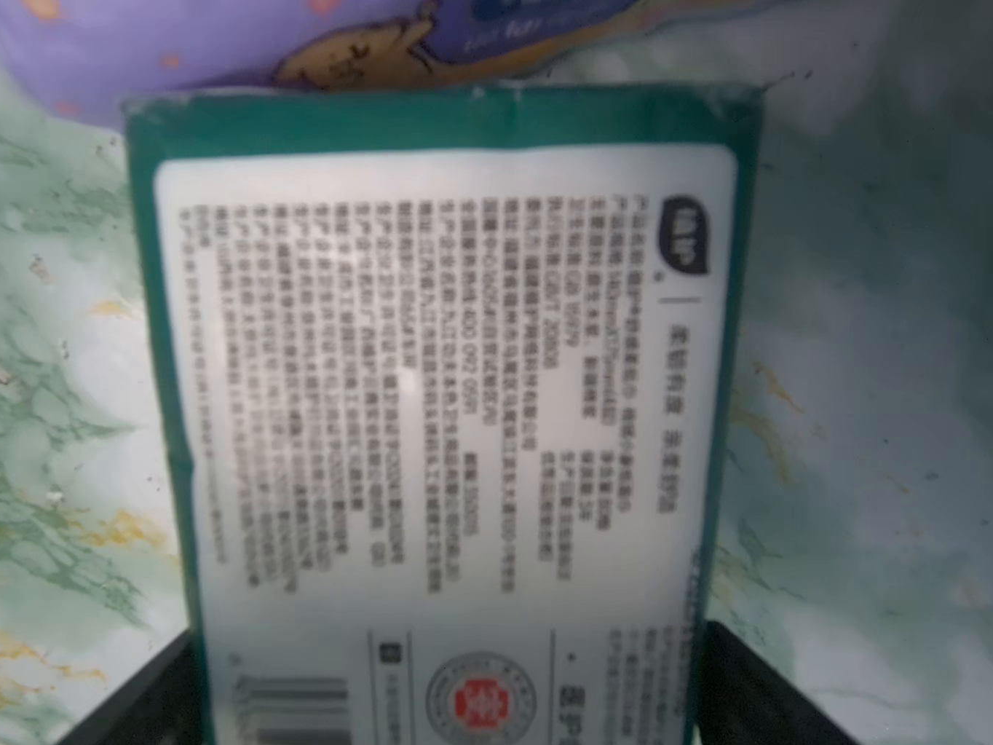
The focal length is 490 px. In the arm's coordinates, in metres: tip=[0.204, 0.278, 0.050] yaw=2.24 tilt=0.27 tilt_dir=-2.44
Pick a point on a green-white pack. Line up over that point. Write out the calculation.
Green-white pack: pixel (442, 280)
Where the gripper would land: (442, 653)
Gap right in the image ≈ 0.000 m
Gap up in the image ≈ 0.066 m
Image right, in the arm's axes = (cos(yaw), sin(yaw)) = (cos(2.24), sin(2.24)) = (-0.620, 0.784)
Image up, in the arm's axes = (-sin(yaw), cos(yaw)) = (-0.784, -0.620)
Move = gap right × image right + gap up × image up = 0.000 × (-0.620, 0.784) + 0.066 × (-0.784, -0.620) = (-0.052, -0.041) m
Target = tip + move = (0.204, 0.278) + (-0.052, -0.041) = (0.152, 0.237) m
Distance to move = √((-0.052)² + (-0.041)²) = 0.066 m
Lined up before moving (within 0.02 m)? 0.066 ≥ 0.02, so no
